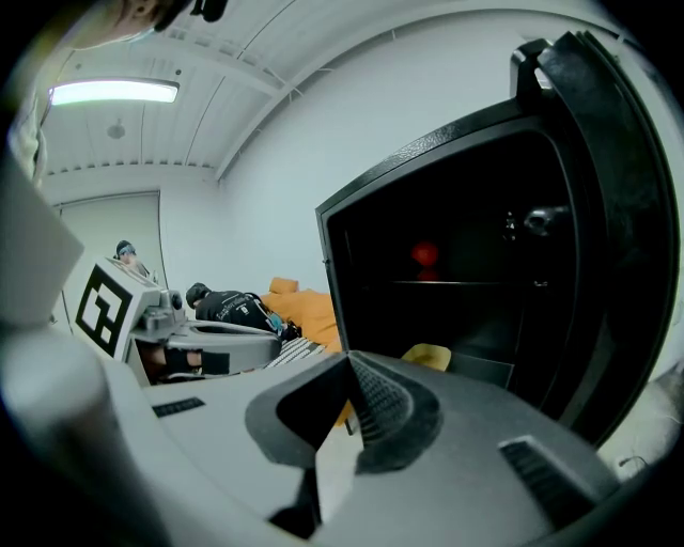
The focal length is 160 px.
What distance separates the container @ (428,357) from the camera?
0.41 m.
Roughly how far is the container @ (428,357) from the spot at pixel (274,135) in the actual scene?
2.16 m.
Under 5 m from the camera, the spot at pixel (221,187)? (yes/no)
Yes.
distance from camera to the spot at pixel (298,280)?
1.49 m.
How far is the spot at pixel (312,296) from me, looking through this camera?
1.22 m.
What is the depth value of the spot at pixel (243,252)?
2.00 m.
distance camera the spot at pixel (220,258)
2.12 m.
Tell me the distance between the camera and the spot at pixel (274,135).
1.31 m.
